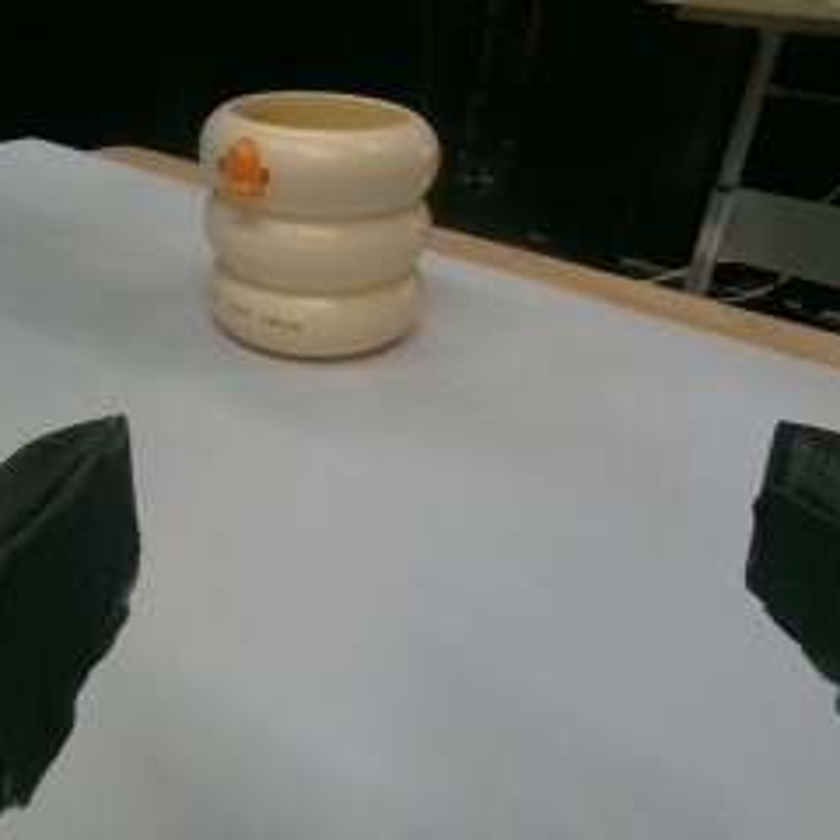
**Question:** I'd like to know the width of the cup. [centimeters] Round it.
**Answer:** around 10 centimetres

